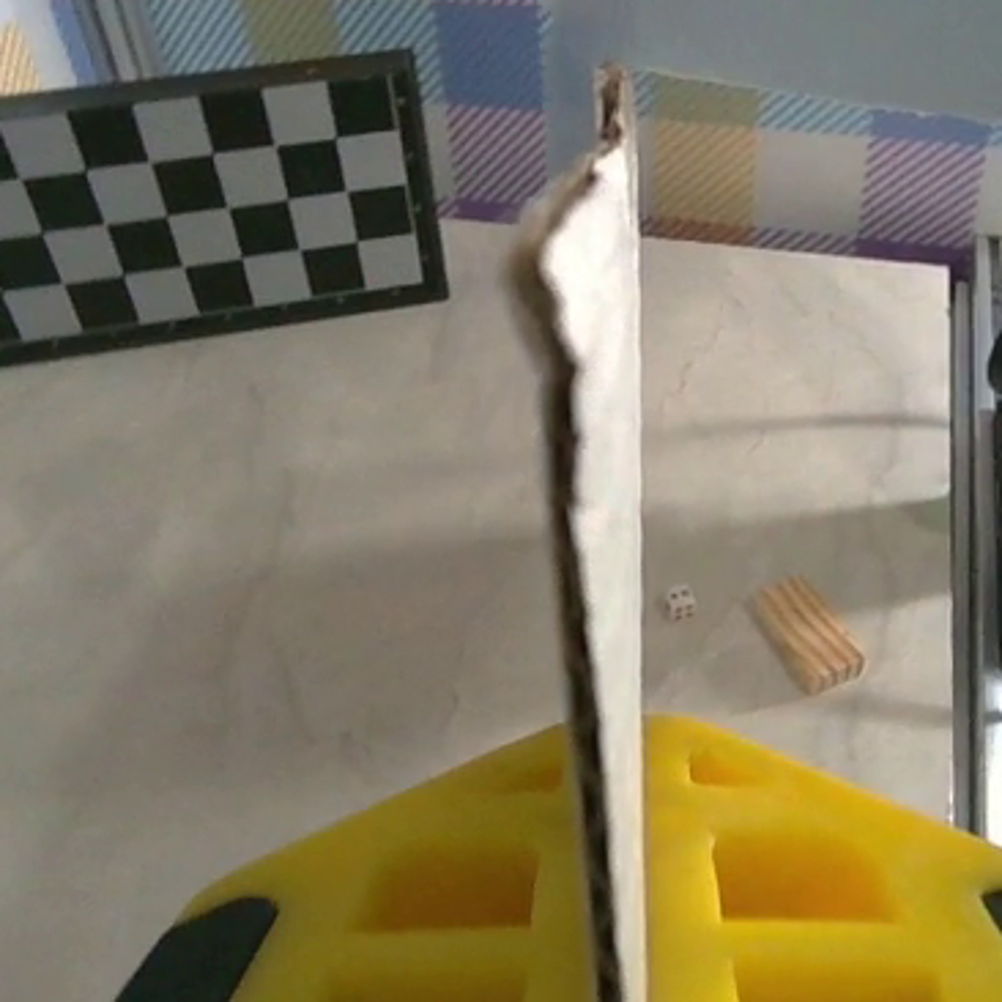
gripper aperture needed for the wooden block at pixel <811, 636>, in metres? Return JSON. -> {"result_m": 0.04}
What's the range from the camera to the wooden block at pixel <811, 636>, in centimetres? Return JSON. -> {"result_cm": 54}
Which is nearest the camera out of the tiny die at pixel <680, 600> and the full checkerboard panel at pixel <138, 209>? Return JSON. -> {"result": "tiny die"}
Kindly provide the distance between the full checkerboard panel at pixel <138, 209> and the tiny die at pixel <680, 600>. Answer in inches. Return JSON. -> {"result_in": 17}
